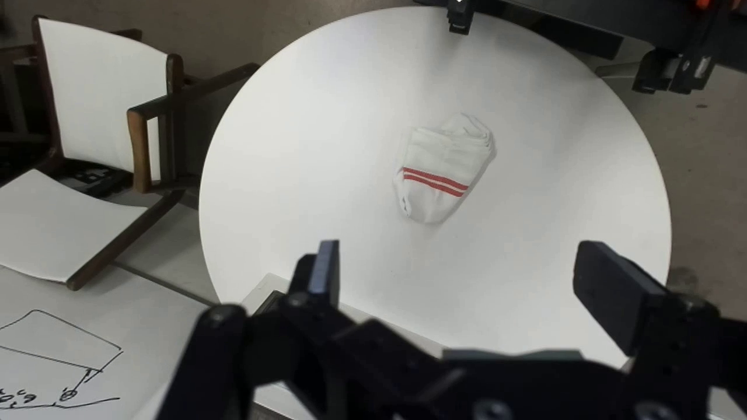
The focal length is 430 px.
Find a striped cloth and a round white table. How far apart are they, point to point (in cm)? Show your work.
Striped cloth: at (443, 158), depth ≈ 79.3 cm
Round white table: at (327, 145), depth ≈ 87.2 cm
Difference in the image plane ≈ 22.7 cm
Depth difference = 87.2 − 79.3 = 7.9 cm
Total distance = √(difference in the image plane² + depth difference²) = √(22.7² + 7.9²) = 24.0 cm
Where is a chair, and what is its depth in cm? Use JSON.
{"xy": [105, 100], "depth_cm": 137.5}
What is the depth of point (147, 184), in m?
1.228
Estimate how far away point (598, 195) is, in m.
0.764
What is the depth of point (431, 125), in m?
0.803
